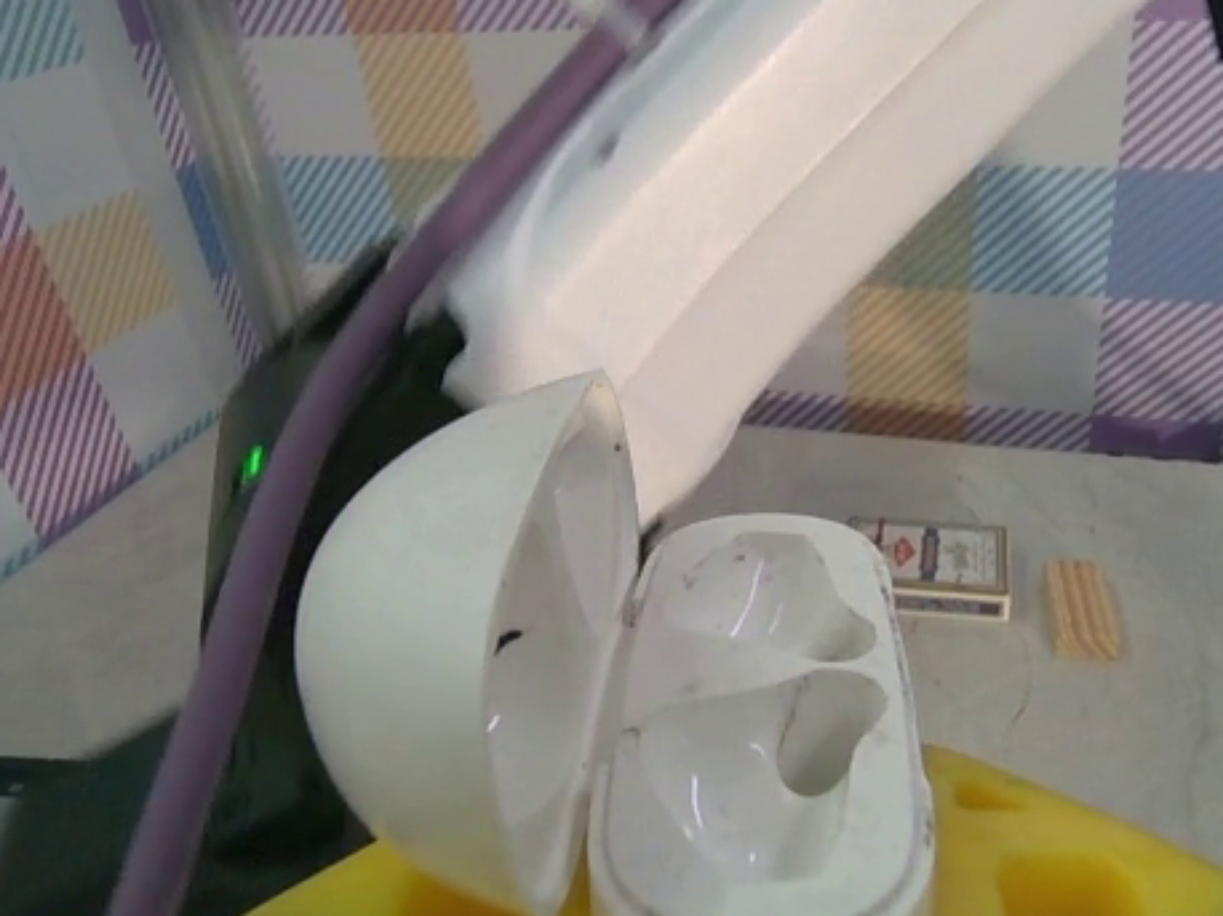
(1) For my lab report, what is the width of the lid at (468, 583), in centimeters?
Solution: approx. 2.0 cm
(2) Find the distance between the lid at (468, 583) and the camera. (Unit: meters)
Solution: approx. 0.058 m
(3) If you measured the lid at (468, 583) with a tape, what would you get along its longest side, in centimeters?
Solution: approx. 3.1 cm
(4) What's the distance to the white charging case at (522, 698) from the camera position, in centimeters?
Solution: approx. 6.2 cm
